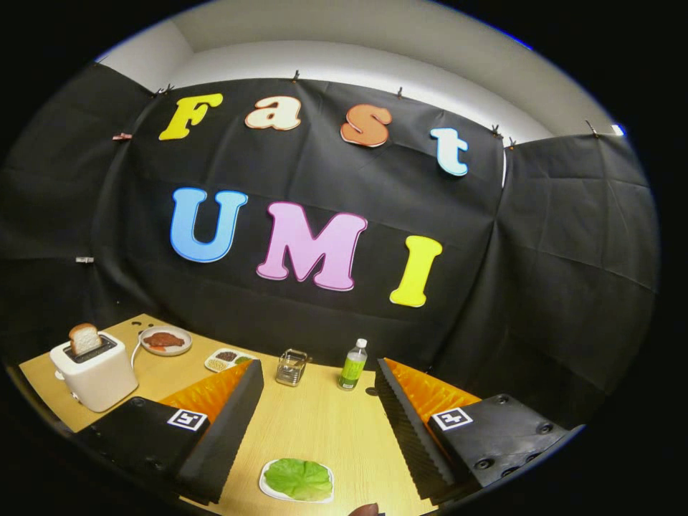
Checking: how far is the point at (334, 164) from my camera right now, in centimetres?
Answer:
80.4
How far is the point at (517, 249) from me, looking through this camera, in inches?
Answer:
31.3
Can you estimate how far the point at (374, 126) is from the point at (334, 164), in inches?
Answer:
11.0
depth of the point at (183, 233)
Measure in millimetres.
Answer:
750
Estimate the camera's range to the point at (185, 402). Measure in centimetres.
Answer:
7.0
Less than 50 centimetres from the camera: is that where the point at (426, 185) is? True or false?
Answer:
false
